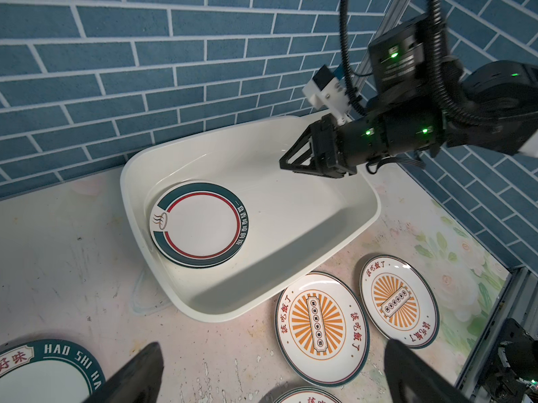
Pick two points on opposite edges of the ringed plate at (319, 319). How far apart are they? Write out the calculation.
Physical span ≈ 17.4 cm
Opposite edges: (283, 354), (361, 308)
Span in pixels = sqrt((361 - 283)^2 + (354 - 308)^2) = 91 px
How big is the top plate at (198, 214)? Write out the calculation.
Physical span ≈ 17.7 cm
Opposite edges: (149, 224), (248, 224)
Span in pixels = 248 - 149 = 99 px
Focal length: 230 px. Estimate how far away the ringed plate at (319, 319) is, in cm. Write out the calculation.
Distance = focal length * physical span / span in pixels = 230 * 17.4 / 91 = 44.0 cm
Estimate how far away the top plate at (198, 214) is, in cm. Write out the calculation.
Distance = focal length * physical span / span in pixels = 230 * 17.7 / 99 = 41.1 cm
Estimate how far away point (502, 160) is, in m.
0.603
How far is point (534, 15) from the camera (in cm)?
48.5
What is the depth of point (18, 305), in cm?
32.9
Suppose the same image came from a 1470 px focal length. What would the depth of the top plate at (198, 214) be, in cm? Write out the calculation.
Distance = focal length * physical span / span in pixels = 1470 * 17.7 / 99 = 262.8 cm
